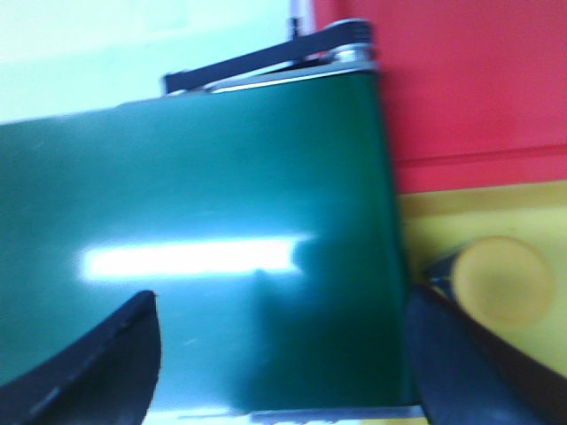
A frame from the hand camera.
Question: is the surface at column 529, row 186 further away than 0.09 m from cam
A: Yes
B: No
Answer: A

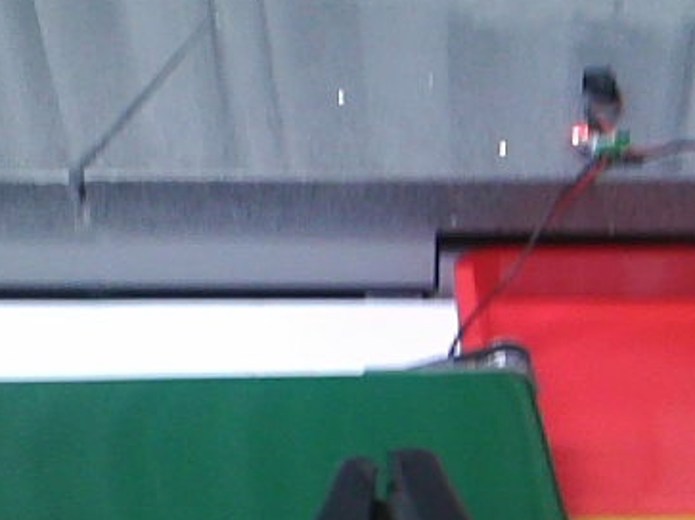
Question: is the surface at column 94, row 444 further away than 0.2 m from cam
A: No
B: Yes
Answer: B

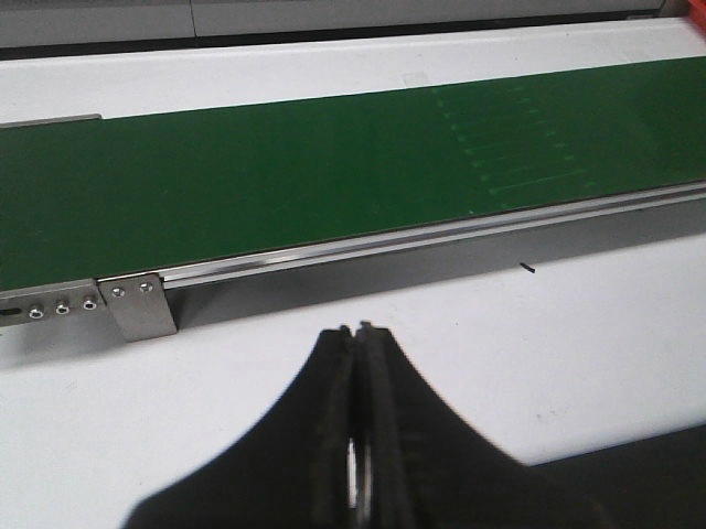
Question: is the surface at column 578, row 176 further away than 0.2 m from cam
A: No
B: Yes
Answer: B

